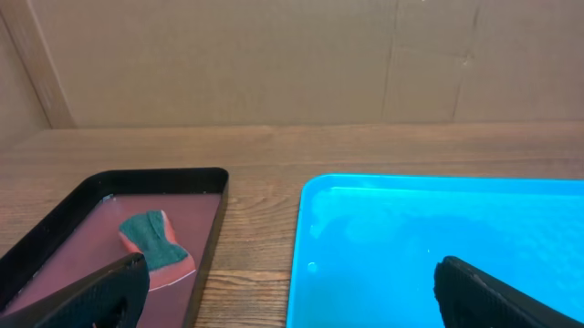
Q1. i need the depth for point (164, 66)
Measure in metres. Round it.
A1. 0.56 m.

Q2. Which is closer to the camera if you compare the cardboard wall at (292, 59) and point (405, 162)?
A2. Point (405, 162) is the nearer one.

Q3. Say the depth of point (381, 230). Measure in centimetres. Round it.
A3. 34 cm from the camera.

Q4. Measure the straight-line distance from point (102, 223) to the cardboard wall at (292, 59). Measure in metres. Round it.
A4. ~0.40 m

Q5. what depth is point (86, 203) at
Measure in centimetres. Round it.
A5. 36 cm or so.

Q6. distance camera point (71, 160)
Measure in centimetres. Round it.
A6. I'd say 50 cm.

